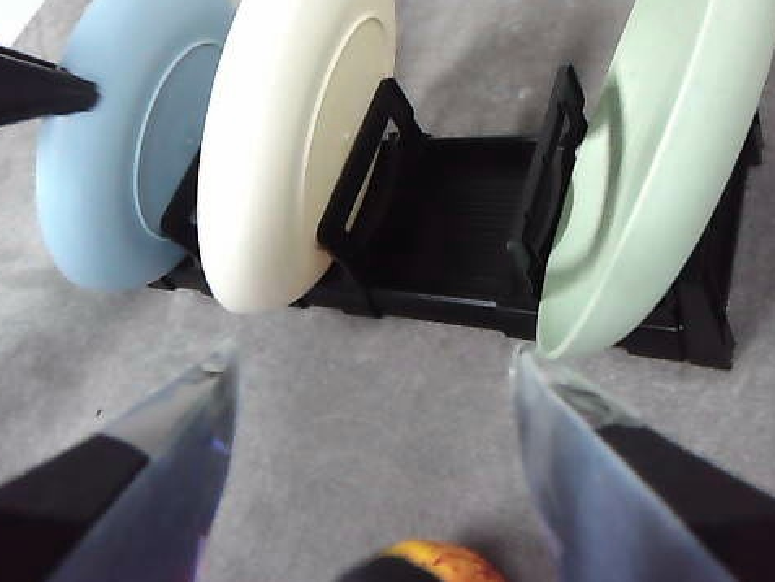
fingertip-to-blue plate located at (147, 39) lateral offset: 12 centimetres to the left
end effector to the blue plate located at (147, 39) axial: 28 centimetres
